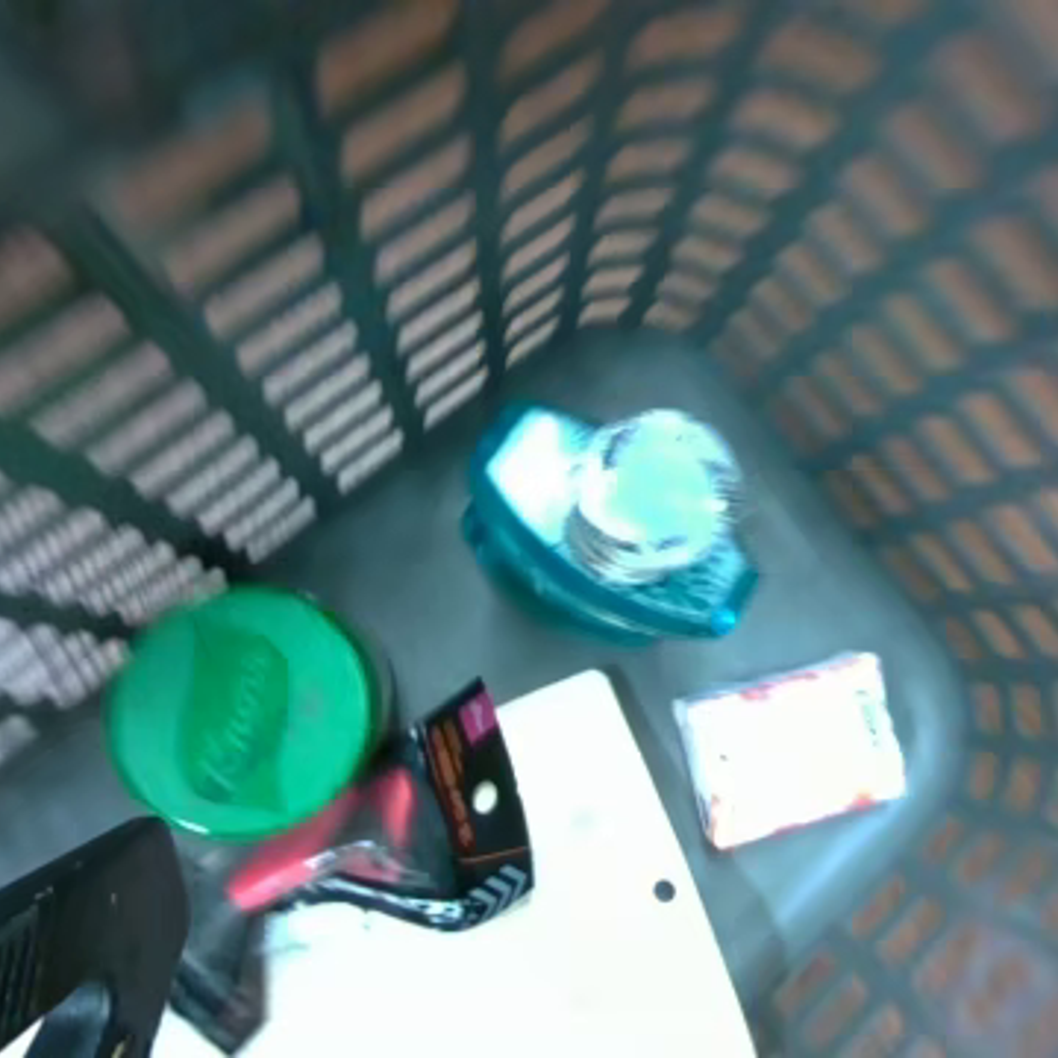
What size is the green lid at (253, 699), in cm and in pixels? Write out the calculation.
Physical span ≈ 6.4 cm
Opposite edges: (149, 803), (332, 621)
Span in pixels = √((332 − 149)² + (803 − 621)²) = 258 px
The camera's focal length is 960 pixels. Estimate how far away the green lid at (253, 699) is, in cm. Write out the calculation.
Distance from the camera = focal length × physical span ÷ span in pixels = 960 × 6.4 ÷ 258 = 23.8 cm
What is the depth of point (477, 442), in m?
0.349
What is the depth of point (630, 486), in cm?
18.6
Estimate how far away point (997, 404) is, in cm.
25.3
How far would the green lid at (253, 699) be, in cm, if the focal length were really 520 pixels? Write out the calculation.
Distance from the camera = focal length × physical span ÷ span in pixels = 520 × 6.4 ÷ 258 = 12.9 cm
